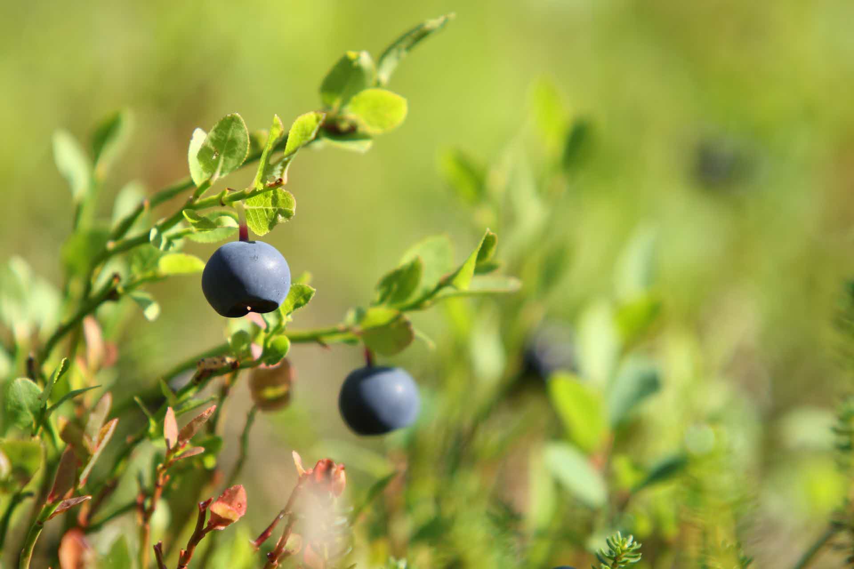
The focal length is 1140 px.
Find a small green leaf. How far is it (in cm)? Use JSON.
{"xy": [579, 410], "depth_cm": 14.3}
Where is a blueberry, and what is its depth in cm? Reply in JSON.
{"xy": [246, 279], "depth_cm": 10.3}
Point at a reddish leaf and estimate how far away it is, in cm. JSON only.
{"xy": [98, 448], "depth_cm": 10.5}
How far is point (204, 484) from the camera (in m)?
0.12
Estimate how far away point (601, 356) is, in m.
0.15
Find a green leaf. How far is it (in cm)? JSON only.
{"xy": [598, 342], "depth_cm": 15.4}
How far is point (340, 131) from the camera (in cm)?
11.7
